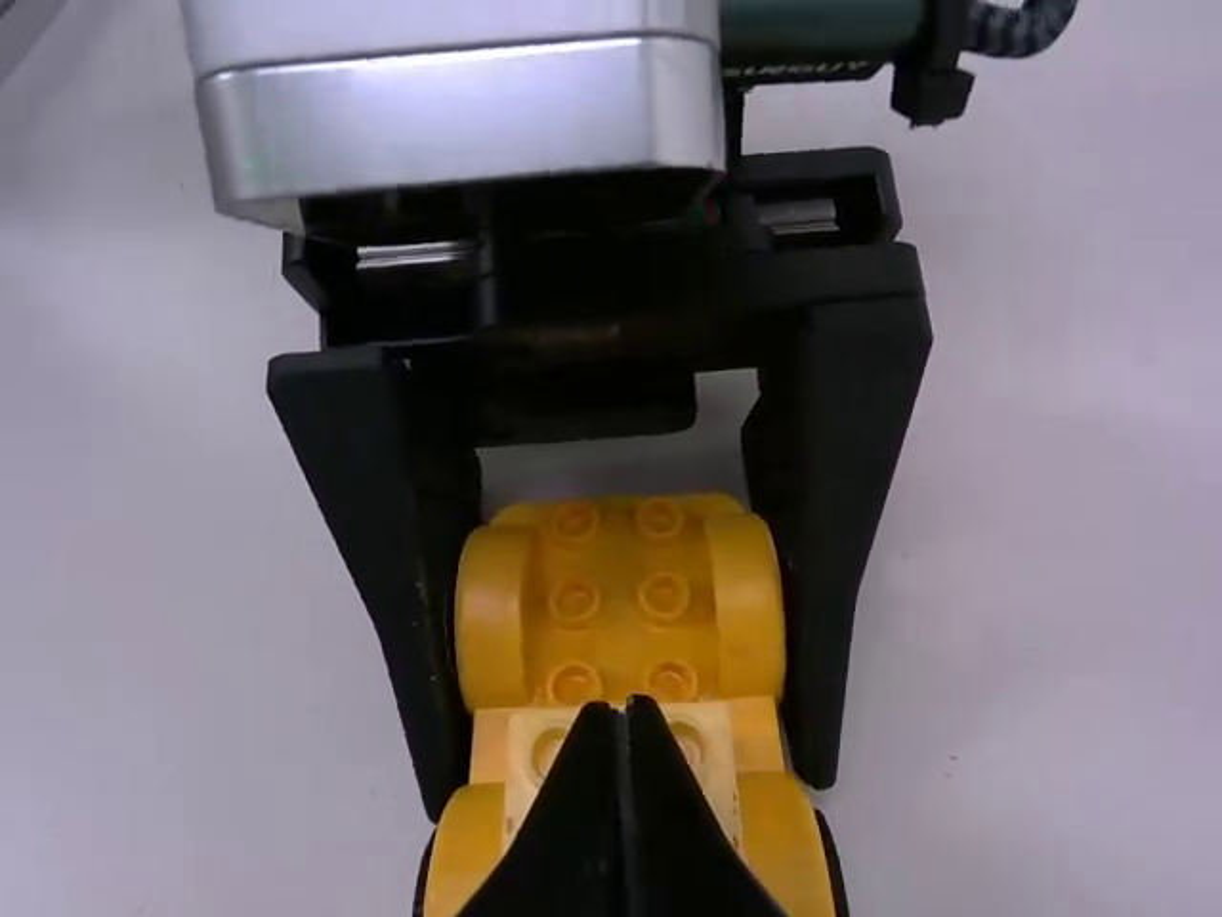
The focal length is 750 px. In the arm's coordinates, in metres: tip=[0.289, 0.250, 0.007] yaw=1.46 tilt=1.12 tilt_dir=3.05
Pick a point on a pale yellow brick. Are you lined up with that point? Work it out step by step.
Pale yellow brick: pixel (751, 726)
Where the gripper would land if lowered straight down: (633, 829)
Offset right in the image ≈ 0.019 m
Offset up in the image ≈ 0.009 m
Image right, in the arm's axes = (cos(yaw), sin(yaw)) = (cos(1.46), sin(1.46)) = (0.111, 0.994)
Image up, in the arm's axes = (-sin(yaw), cos(yaw)) = (-0.994, 0.111)
Move = offset right × image right + offset up × image up = 0.019 × (0.111, 0.994) + 0.009 × (-0.994, 0.111) = (-0.007, 0.020) m
Target = tip + move = (0.289, 0.250) + (-0.007, 0.020) = (0.282, 0.270) m
Distance to move = √((-0.007)² + 0.020²) = 0.021 m
Lined up (within 0.02 m)? 0.021 ≥ 0.02, so no
